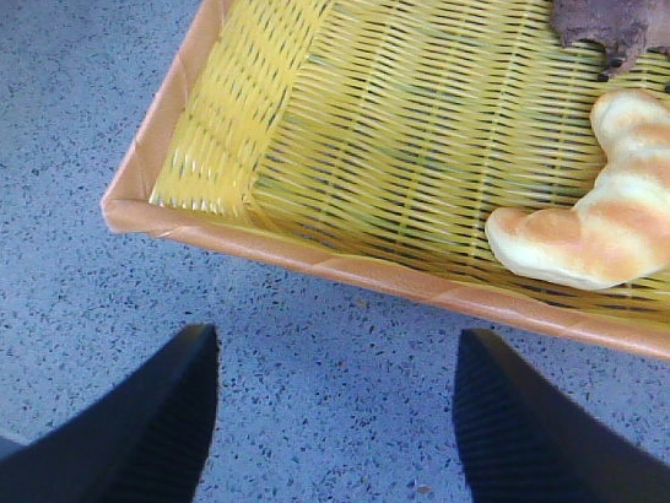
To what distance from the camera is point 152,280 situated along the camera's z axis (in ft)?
0.96

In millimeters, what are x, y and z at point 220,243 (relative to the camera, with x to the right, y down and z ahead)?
(-41, -3, 216)

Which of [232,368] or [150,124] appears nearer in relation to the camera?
[150,124]

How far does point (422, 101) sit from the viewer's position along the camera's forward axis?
0.32 m

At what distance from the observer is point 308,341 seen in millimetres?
278

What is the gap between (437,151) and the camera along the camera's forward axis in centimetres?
30.4

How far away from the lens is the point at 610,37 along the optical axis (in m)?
0.31

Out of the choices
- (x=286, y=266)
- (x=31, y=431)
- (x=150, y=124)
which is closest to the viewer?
(x=286, y=266)

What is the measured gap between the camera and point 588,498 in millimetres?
65

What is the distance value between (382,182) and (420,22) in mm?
105

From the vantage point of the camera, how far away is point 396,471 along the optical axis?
25.7 cm

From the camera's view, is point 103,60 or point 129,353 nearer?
point 129,353

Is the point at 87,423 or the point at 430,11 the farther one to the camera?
the point at 430,11

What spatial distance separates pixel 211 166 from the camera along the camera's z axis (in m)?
0.26

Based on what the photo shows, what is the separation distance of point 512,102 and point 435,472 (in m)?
0.19

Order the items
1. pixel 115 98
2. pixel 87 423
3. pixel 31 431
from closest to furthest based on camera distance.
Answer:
pixel 87 423 < pixel 31 431 < pixel 115 98

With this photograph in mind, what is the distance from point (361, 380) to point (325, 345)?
0.02 m

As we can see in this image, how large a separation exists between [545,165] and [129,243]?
0.689 feet

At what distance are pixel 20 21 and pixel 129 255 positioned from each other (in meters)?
0.17

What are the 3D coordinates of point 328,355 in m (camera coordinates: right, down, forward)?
(-0.003, 0.047, 0.275)

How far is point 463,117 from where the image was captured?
31.1 cm

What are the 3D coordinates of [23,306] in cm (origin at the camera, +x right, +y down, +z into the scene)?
(-14.7, 2.6, 29.1)

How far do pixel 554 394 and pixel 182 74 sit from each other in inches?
8.05
